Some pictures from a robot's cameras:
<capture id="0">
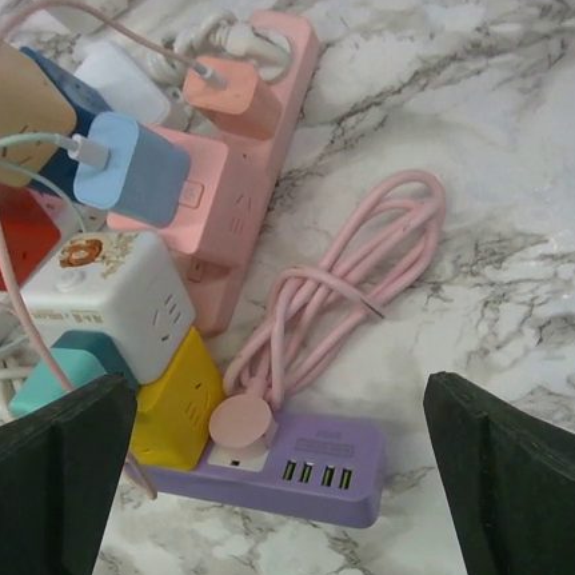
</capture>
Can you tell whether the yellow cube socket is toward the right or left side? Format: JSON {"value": "left"}
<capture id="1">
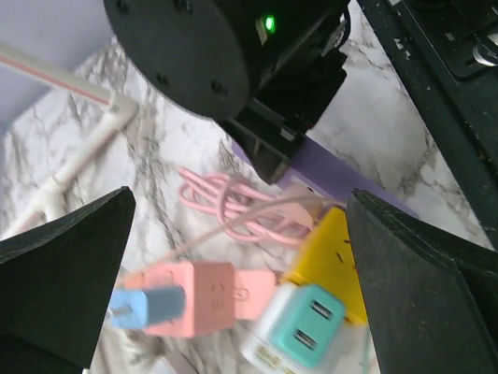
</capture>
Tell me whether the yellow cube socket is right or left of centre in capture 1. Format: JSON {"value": "right"}
